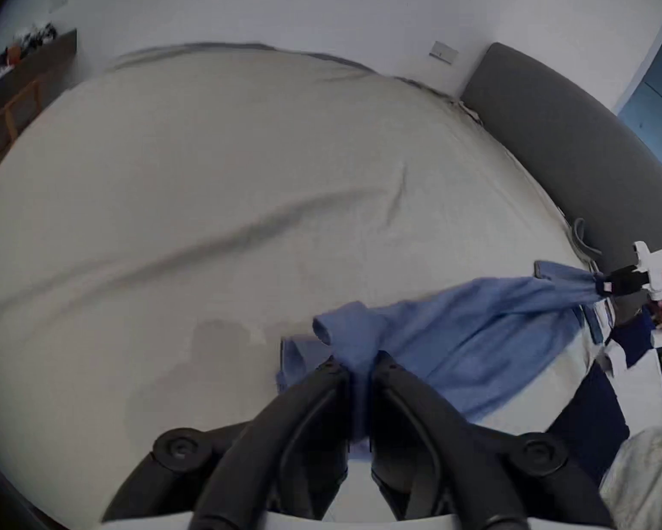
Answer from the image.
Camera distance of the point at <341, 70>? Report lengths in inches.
32.3 in
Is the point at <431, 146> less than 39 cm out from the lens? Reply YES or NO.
NO
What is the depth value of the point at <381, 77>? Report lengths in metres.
0.936 m
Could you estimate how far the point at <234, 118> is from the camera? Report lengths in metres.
0.411 m
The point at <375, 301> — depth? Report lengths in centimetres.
27.8 cm
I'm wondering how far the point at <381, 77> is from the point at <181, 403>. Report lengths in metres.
1.330 m
